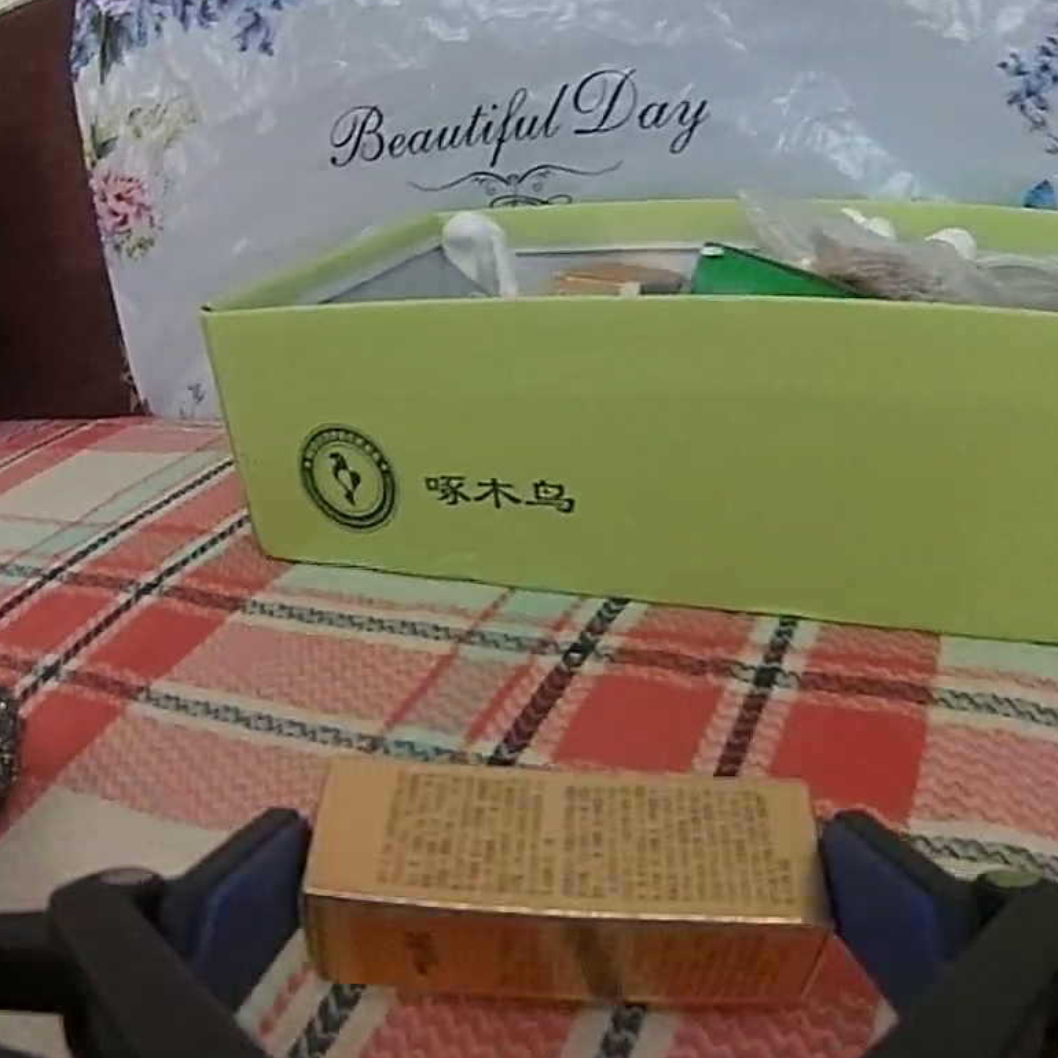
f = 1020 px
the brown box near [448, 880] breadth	3.2 centimetres.
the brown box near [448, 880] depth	12.6 centimetres.
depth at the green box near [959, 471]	23.7 centimetres.
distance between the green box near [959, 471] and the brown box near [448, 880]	17.0 centimetres.
